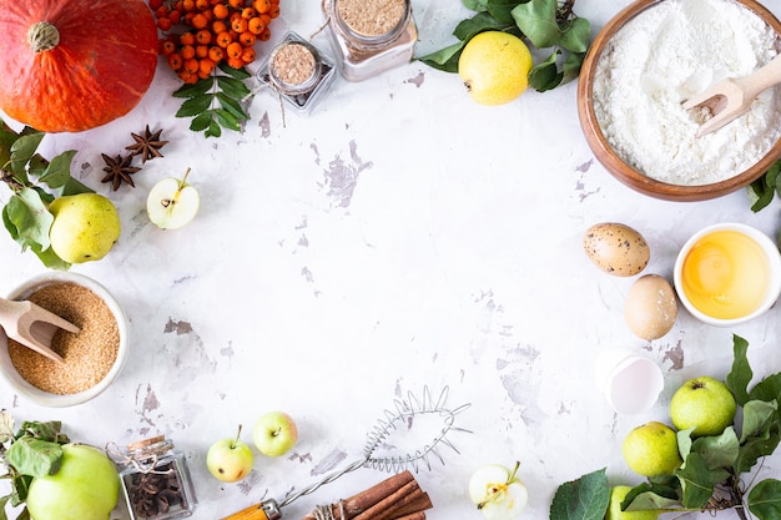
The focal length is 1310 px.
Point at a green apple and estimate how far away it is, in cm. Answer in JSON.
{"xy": [82, 227], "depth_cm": 105.1}
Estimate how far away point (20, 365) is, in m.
1.070
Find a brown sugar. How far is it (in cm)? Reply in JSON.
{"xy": [70, 346], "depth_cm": 107.6}
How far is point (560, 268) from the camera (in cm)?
111.4
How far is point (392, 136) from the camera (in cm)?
111.5
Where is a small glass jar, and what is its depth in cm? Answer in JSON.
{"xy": [297, 72], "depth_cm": 106.9}
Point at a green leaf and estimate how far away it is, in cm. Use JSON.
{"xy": [740, 370], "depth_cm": 107.3}
